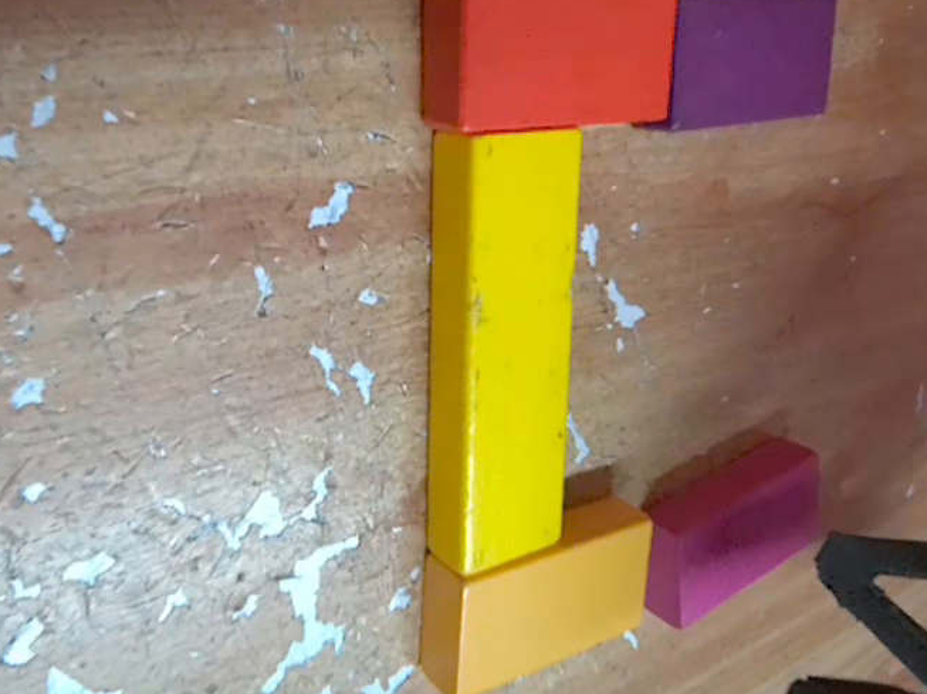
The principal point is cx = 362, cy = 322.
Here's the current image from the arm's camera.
### Assuming the axes x forward, y left, z up, what is the location of the yellow bar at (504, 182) in inches relative to the camera?
(7.6, -1.0, 0.9)

